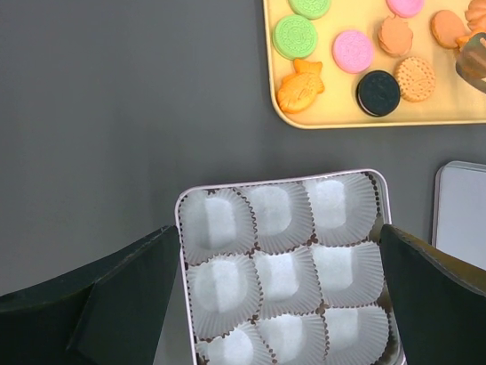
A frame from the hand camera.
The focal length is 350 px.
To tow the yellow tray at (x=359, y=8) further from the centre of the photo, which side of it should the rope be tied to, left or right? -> right
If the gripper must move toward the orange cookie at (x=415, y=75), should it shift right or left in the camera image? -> right
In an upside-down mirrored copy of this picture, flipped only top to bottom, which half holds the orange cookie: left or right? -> right
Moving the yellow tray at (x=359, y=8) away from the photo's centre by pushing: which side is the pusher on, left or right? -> left
